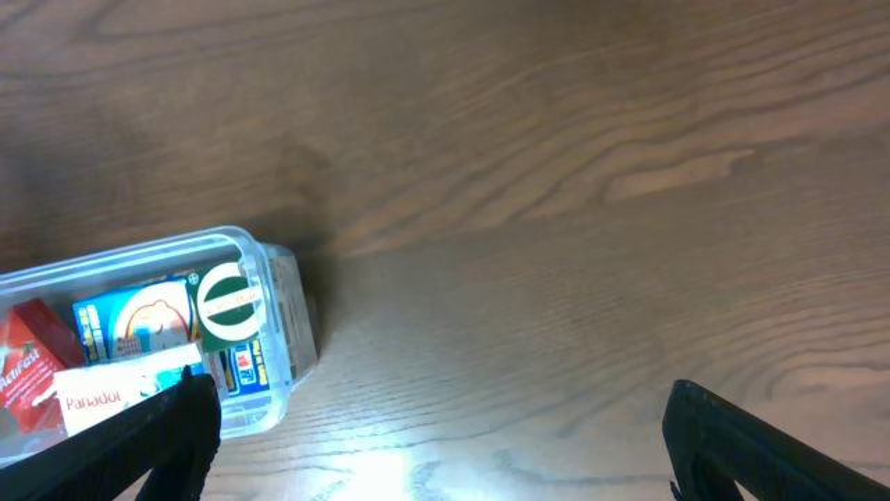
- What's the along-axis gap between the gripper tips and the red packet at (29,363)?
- Around 7.5 inches forward.
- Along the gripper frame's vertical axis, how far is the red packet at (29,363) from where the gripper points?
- Shift 5.6 inches down.
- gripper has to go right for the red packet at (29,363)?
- No.
